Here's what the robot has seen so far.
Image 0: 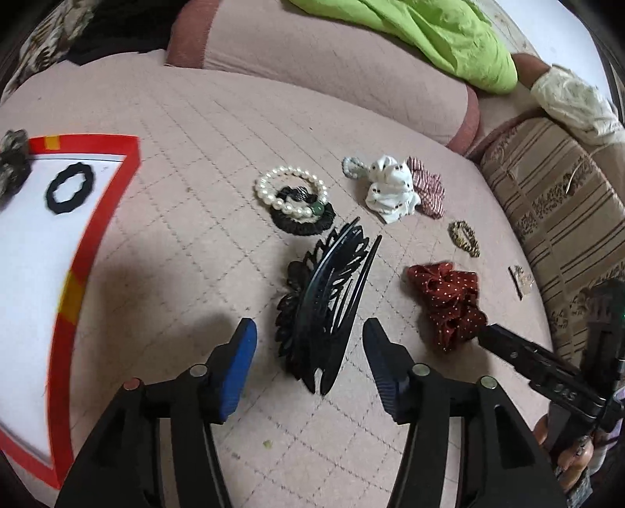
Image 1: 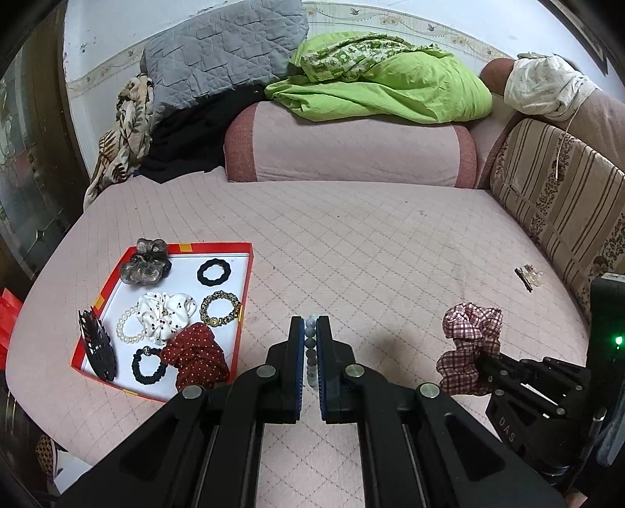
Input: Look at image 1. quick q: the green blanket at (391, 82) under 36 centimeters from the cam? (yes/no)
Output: No.
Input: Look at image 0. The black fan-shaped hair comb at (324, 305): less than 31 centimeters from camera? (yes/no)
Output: Yes.
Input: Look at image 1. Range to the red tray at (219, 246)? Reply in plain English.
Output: 38.7 centimeters from the camera.
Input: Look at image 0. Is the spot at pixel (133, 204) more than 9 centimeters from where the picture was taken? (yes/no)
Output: Yes.
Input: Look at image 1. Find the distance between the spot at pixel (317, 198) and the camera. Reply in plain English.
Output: About 54.5 centimeters.
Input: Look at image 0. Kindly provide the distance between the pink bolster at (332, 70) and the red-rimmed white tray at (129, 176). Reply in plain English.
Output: I get 42.2 centimeters.
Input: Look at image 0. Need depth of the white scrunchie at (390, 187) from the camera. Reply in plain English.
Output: 22.0 centimeters, roughly.
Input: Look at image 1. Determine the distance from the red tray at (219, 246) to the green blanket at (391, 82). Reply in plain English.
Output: Somewhere around 62.3 centimeters.
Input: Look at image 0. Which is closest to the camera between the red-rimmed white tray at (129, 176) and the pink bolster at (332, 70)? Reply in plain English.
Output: The red-rimmed white tray, I think.
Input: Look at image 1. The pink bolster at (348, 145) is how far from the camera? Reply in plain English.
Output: 59.1 centimeters.
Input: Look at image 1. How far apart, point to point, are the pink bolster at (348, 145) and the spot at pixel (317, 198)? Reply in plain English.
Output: Somewhere around 19.4 centimeters.
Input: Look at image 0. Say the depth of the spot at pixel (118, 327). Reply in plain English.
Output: Approximately 11.1 centimeters.
